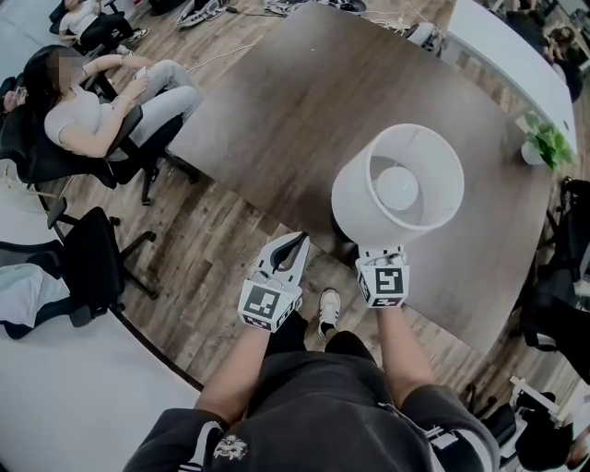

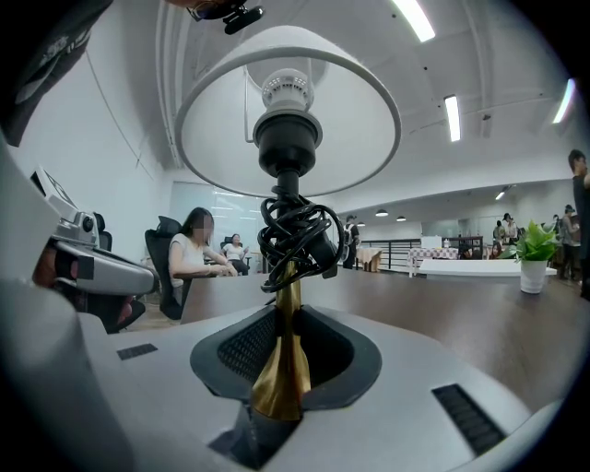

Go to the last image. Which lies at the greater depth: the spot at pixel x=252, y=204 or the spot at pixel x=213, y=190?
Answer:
The spot at pixel x=252, y=204
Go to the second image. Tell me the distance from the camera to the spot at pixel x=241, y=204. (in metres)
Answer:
Roughly 3.19 metres
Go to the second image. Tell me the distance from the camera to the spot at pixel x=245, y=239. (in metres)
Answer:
Roughly 3.21 metres
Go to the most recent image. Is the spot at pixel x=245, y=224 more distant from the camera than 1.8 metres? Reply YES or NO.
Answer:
YES
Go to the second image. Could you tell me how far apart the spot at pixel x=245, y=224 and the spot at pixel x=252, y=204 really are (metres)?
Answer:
Roughly 0.54 metres
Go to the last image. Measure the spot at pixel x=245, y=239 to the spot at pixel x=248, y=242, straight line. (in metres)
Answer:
Roughly 0.11 metres
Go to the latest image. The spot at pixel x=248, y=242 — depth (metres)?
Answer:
Roughly 3.24 metres
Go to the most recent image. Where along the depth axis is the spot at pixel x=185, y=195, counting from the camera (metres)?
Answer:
Roughly 2.53 metres
